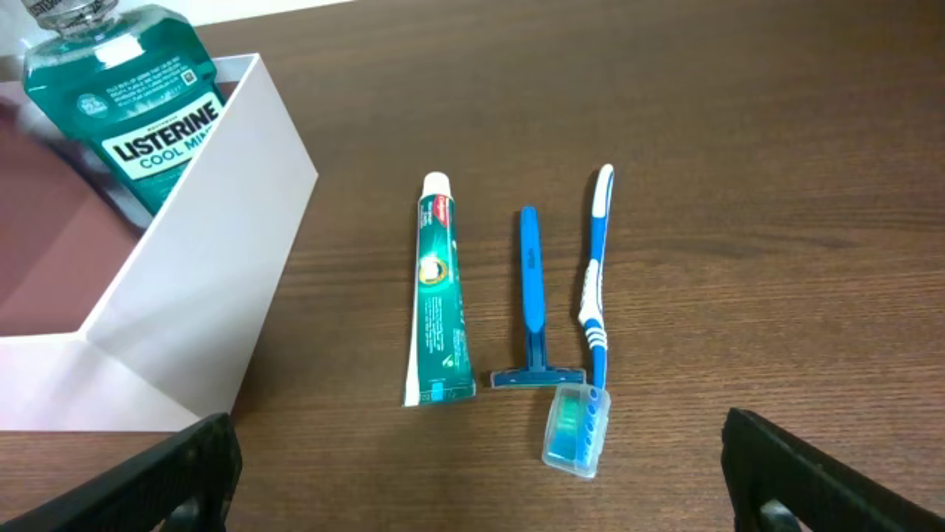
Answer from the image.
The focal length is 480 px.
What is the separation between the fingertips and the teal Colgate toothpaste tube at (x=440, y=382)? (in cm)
13.1 cm.
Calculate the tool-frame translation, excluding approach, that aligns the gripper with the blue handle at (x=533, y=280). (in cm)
Right by 3.3 cm, down by 4.1 cm.
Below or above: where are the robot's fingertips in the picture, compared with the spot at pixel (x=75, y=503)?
Above.
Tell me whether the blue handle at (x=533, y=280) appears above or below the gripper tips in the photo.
Above.
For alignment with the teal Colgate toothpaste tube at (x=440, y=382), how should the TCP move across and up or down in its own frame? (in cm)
Left by 1.3 cm, down by 7.1 cm.
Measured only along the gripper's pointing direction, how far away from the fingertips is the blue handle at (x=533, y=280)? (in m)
0.153 m.
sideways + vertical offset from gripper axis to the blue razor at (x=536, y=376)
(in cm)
Right by 3.1 cm, down by 7.0 cm.
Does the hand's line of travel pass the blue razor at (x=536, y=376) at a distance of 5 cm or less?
No.
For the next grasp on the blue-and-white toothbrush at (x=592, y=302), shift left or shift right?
Right.
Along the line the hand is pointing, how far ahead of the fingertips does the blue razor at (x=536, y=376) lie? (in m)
0.111 m.
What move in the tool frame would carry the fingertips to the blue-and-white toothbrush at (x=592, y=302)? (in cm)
Right by 6.1 cm, down by 4.6 cm, forward by 13.9 cm.
